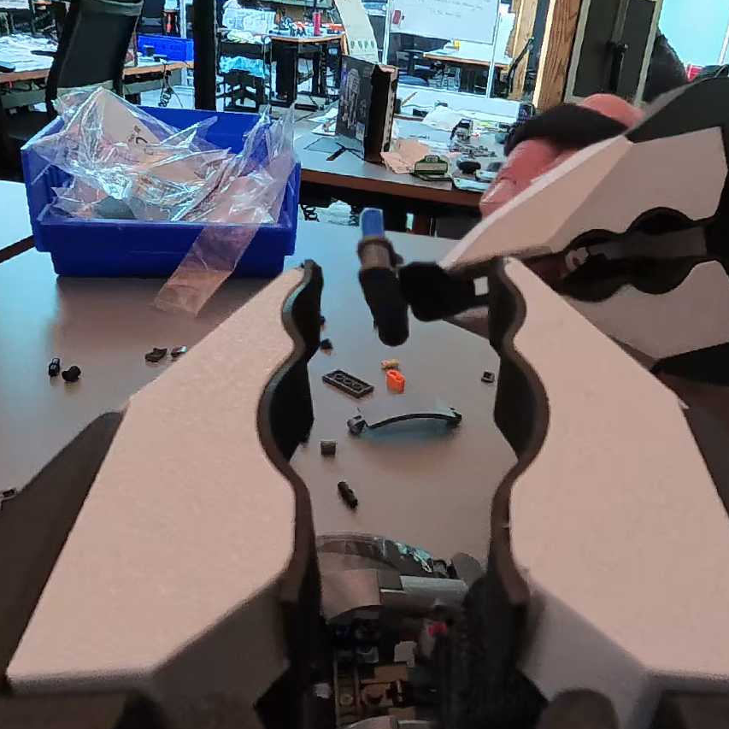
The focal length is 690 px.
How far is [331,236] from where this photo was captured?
0.745 metres

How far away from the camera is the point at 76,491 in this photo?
0.274 feet

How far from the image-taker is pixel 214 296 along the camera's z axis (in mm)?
578

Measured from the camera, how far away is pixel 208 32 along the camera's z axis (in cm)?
155.9

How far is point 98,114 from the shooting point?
62.0cm

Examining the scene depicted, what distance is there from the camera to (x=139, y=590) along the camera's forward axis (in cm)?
7.2

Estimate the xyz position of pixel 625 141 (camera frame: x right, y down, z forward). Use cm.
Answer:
(6.8, -5.8, 17.2)

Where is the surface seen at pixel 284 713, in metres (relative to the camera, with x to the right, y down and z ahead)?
(-0.022, 0.098, 0.202)

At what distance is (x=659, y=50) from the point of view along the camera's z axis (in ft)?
6.332

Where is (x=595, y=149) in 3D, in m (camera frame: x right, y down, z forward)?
(0.061, -0.057, 0.174)

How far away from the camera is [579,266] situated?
20.1cm

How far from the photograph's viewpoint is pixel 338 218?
3.085m
